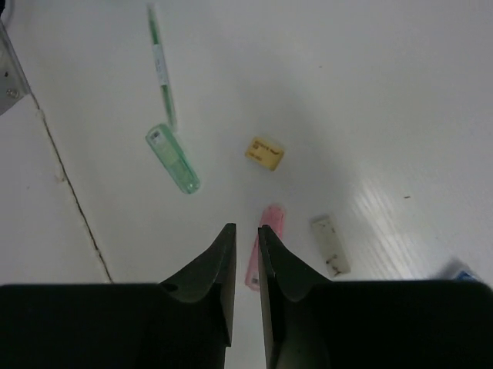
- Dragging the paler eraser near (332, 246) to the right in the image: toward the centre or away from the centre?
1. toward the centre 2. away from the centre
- 2
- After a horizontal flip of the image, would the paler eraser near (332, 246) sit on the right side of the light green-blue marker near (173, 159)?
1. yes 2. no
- 2
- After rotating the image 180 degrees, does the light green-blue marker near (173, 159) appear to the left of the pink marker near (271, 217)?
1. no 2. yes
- 1
